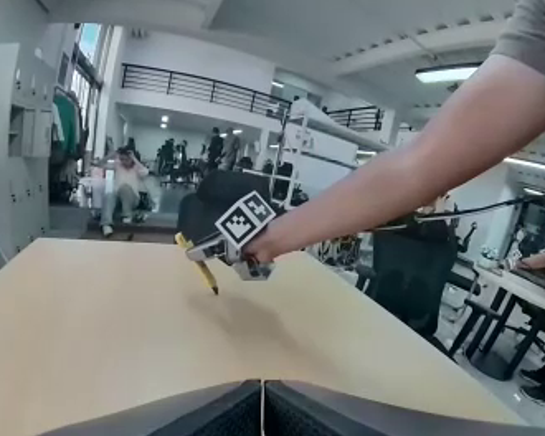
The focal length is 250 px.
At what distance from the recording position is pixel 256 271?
19.06 inches

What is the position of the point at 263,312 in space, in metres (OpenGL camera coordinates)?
(-0.019, -0.210, -0.526)

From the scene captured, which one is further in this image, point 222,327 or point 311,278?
point 311,278

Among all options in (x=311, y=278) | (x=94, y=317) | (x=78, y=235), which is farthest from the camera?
(x=78, y=235)

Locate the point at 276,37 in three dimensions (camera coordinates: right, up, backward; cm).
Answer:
(7.5, 241.7, -305.6)

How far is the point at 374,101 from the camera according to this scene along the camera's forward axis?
4.10 m

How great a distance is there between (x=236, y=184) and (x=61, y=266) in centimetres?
76.8

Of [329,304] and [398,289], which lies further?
[398,289]

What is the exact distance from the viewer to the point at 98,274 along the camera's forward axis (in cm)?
52.1

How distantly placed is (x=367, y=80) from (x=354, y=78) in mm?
219

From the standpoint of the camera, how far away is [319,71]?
3658 mm

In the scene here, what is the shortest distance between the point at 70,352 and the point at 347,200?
497mm

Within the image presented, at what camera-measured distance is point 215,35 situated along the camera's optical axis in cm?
289.7

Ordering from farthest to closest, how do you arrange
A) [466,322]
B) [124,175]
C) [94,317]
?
[124,175] → [466,322] → [94,317]

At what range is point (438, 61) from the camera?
250.9 centimetres

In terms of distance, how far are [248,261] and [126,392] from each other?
308 mm

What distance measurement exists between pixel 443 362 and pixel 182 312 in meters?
0.58

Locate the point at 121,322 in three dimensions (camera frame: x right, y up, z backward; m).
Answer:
(-0.273, -0.182, -0.378)

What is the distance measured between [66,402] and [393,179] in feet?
1.77

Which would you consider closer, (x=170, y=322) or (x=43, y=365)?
(x=43, y=365)

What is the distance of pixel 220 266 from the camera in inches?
29.05

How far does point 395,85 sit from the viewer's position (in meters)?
3.68

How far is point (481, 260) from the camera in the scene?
1.83 m
